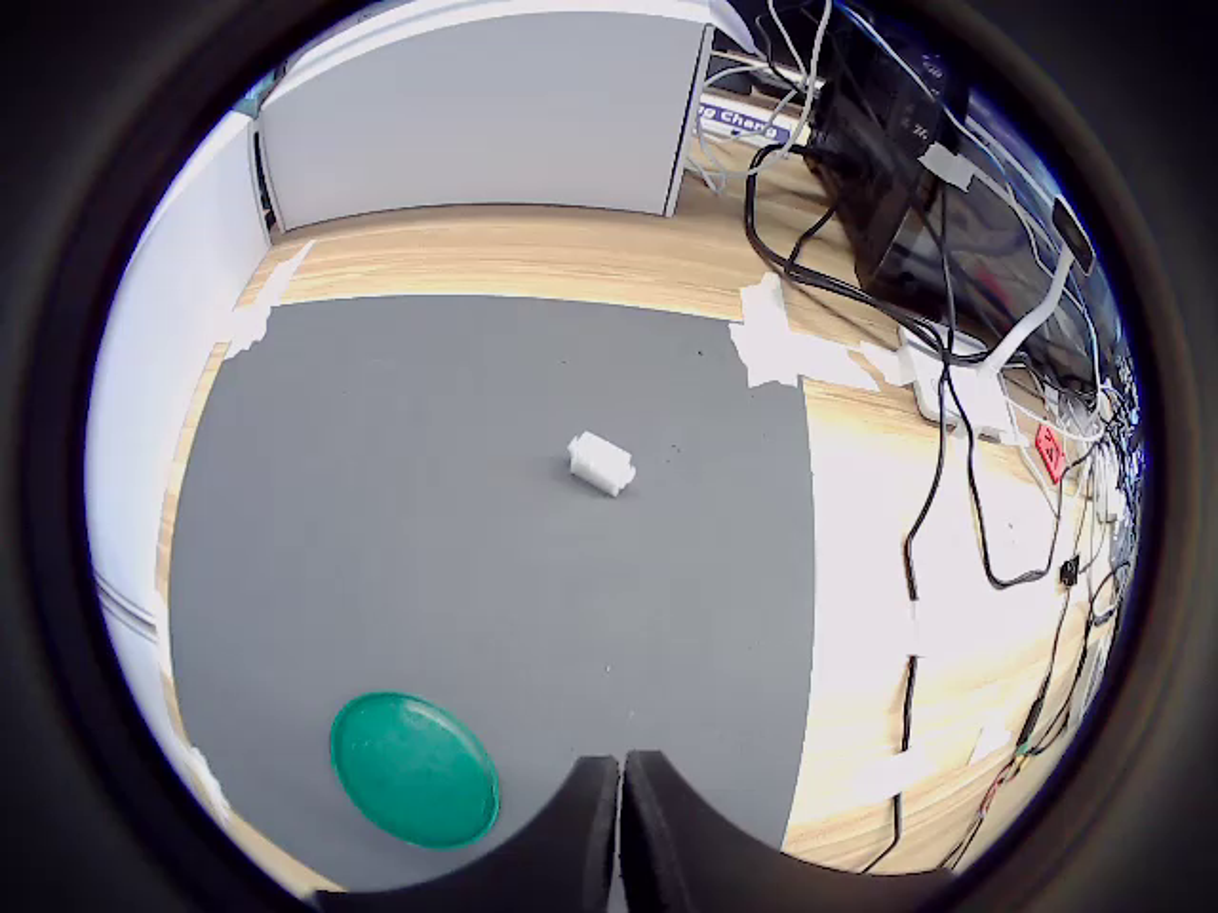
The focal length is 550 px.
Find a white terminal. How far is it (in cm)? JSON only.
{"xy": [600, 465], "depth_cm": 23.9}
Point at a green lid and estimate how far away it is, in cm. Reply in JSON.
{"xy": [412, 765], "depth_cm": 18.4}
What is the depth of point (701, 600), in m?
0.232
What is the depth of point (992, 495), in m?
0.269
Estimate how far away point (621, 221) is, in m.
0.333
